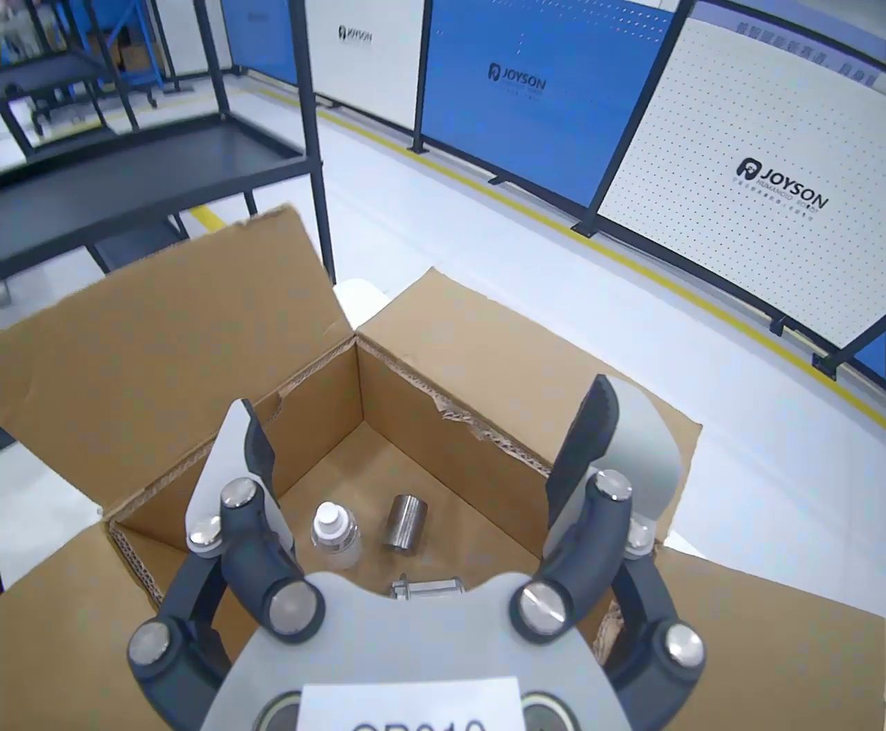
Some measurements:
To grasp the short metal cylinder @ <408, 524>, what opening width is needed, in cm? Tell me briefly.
The real-world width of the short metal cylinder @ <408, 524> is close to 3.7 centimetres.
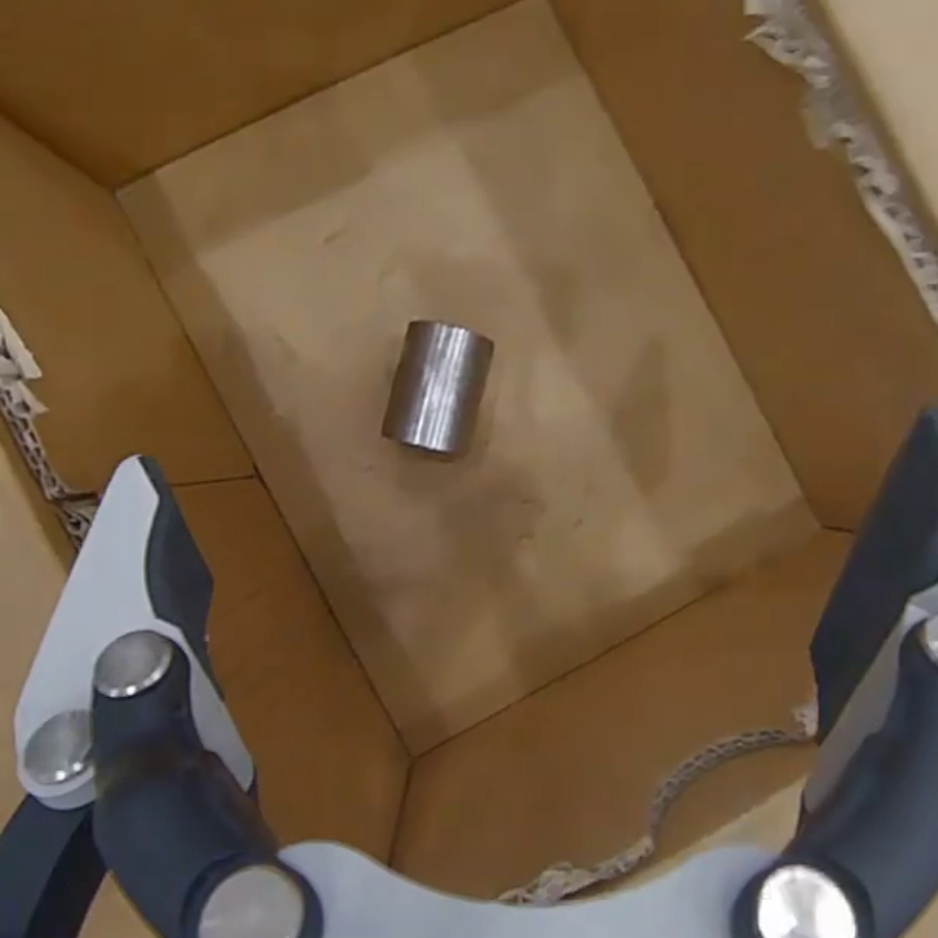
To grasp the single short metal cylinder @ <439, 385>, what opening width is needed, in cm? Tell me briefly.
The real-world width of the single short metal cylinder @ <439, 385> is close to 3.7 centimetres.
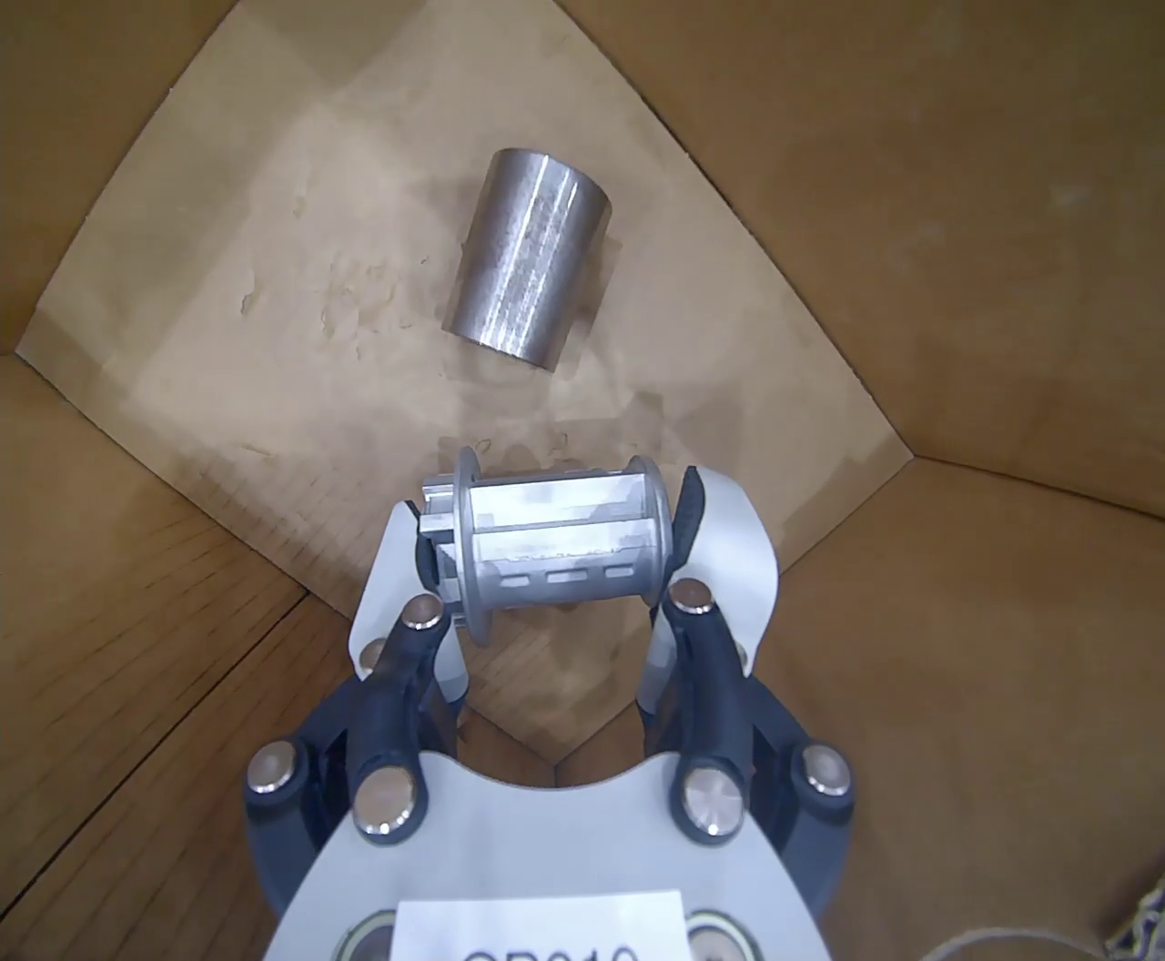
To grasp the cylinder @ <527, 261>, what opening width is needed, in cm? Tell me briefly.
The real-world width of the cylinder @ <527, 261> is close to 3.9 centimetres.
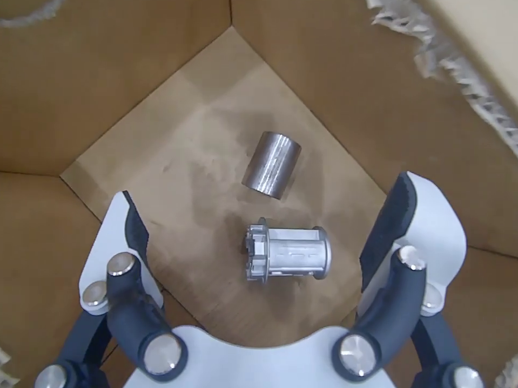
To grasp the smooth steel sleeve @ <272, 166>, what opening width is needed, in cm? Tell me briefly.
The real-world width of the smooth steel sleeve @ <272, 166> is close to 3.7 centimetres.
